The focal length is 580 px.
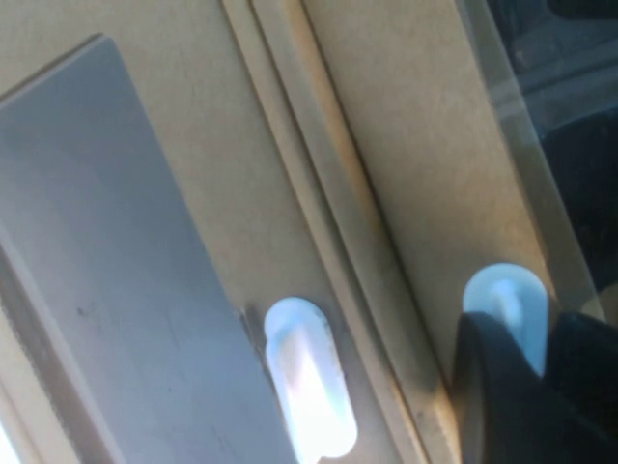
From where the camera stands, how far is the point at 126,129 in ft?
0.439

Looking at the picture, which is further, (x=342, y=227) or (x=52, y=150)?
(x=52, y=150)

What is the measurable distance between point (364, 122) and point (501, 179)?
0.090ft

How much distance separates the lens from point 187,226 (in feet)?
0.444

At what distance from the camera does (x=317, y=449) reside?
0.130 m

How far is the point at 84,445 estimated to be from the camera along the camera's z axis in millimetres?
177

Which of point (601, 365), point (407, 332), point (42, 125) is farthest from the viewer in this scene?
point (42, 125)

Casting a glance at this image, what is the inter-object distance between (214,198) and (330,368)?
0.045 metres

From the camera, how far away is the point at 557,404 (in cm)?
7.8

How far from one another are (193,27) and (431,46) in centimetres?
4.8

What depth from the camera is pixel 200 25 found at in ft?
0.386

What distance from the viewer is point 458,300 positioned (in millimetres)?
116

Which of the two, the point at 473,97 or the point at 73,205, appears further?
the point at 73,205

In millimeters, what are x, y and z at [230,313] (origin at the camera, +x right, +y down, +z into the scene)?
(-17, 18, 138)

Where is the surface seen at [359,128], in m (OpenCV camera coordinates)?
(0.011, -0.022, 0.113)

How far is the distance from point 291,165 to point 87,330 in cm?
8.1

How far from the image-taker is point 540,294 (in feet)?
0.360

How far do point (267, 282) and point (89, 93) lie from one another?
0.060 meters

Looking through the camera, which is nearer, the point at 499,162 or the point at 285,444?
the point at 499,162

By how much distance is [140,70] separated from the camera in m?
0.127

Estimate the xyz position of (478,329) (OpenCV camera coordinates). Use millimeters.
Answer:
(31, 16, 103)

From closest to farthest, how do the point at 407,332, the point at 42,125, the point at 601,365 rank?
the point at 601,365, the point at 407,332, the point at 42,125

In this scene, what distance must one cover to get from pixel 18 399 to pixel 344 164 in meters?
0.137
